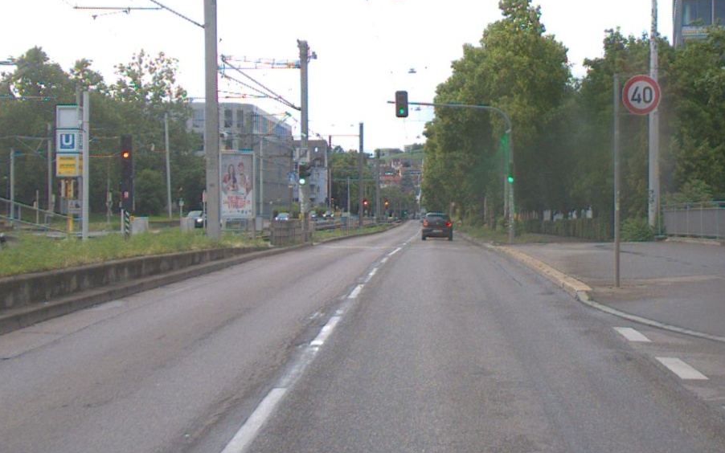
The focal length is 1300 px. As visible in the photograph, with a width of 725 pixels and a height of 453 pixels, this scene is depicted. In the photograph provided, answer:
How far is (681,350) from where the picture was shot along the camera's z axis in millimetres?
13217

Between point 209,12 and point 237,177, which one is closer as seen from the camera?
point 209,12

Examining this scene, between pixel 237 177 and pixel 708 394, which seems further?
pixel 237 177

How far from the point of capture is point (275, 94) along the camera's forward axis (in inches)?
2138

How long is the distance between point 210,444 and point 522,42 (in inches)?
2090

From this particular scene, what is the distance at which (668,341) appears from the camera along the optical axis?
46.3ft

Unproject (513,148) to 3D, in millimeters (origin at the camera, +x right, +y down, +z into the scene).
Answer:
(6257, -3059, 53431)

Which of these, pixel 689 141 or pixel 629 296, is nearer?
pixel 629 296

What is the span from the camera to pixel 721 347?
13.8m

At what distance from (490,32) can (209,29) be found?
41627 millimetres

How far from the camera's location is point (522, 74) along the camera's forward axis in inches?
2314

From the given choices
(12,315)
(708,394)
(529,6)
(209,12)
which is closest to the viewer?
(708,394)

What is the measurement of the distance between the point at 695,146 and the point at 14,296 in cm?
4350

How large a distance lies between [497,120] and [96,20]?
92.0 feet

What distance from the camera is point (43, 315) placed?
15.2 metres

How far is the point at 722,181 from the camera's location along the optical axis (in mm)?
54044

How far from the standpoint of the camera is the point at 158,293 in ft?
67.4

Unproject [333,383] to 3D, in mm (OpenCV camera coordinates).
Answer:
(-229, 1208, 10569)

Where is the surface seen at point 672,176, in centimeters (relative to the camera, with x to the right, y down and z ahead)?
(1274, -196, 5259)

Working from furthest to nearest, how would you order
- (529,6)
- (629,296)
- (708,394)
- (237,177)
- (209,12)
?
(529,6), (237,177), (209,12), (629,296), (708,394)

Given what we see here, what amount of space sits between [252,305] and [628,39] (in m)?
44.8

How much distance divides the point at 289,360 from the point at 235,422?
10.1 ft

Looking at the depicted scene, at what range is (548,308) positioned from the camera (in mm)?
17886
